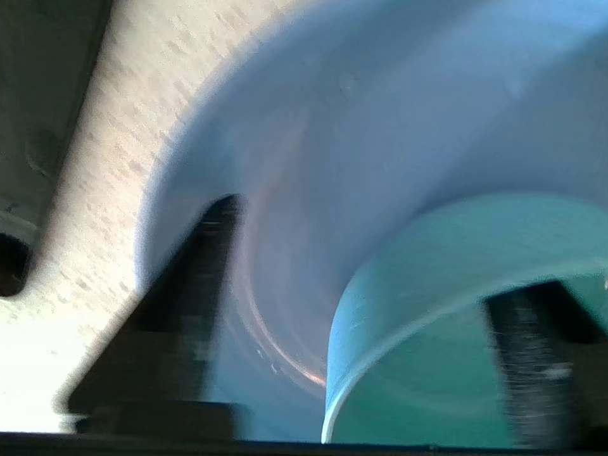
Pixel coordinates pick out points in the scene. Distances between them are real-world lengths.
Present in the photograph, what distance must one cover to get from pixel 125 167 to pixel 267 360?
91 mm

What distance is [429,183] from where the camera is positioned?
0.442 ft

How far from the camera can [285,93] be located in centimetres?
12.4

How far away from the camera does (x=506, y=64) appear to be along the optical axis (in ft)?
0.402

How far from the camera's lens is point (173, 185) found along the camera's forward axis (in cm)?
13.8

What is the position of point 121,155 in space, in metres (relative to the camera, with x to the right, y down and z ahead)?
(-0.060, -0.024, 0.137)

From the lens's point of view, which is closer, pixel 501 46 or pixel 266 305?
pixel 501 46

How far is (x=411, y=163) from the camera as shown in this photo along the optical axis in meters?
0.132

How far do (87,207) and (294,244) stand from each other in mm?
73

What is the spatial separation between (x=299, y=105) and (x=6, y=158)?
0.097m

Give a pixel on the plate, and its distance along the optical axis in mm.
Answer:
(348, 114), 126 mm

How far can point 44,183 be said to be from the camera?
14.0 cm

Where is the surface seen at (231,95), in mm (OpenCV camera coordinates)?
(-22, -41, 127)

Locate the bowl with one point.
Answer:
(411, 266)

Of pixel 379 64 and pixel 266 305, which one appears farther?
pixel 266 305

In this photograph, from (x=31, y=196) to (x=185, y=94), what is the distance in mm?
66

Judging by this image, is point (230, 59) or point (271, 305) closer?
point (230, 59)

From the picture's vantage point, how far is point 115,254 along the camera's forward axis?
151 mm

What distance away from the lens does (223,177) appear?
135mm
